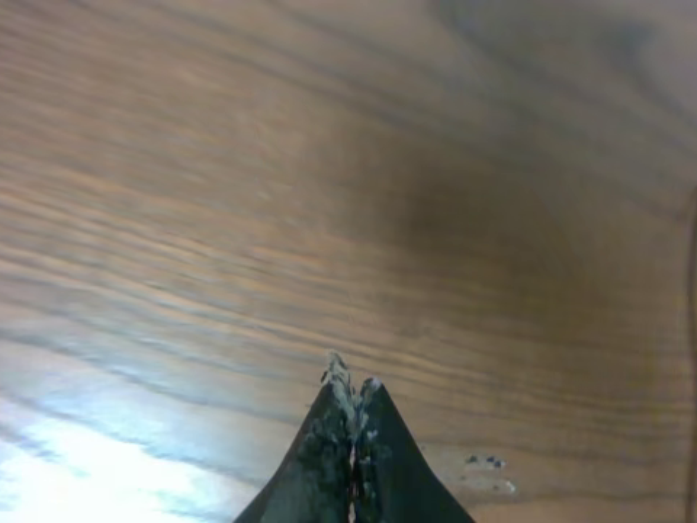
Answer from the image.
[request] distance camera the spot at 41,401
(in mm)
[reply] 195
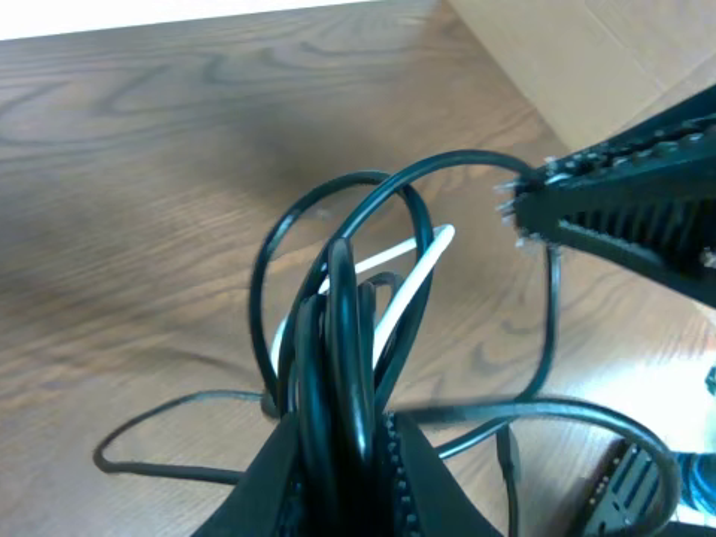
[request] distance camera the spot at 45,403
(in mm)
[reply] 360
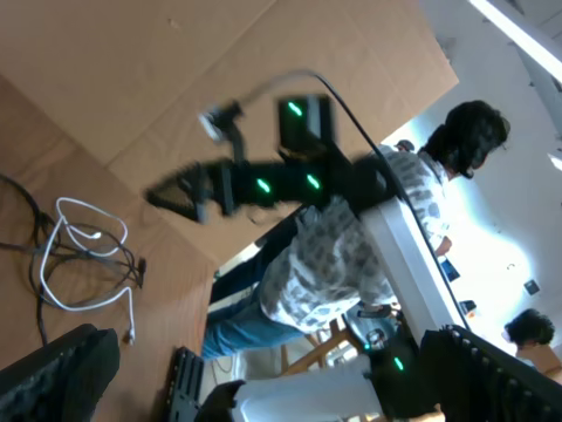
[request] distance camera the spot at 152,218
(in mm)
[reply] 959
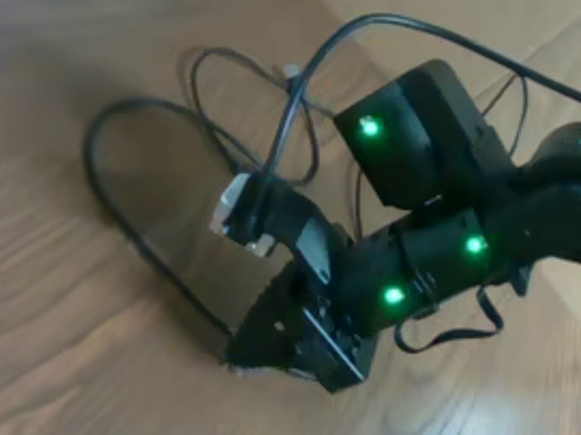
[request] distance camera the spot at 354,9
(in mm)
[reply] 919
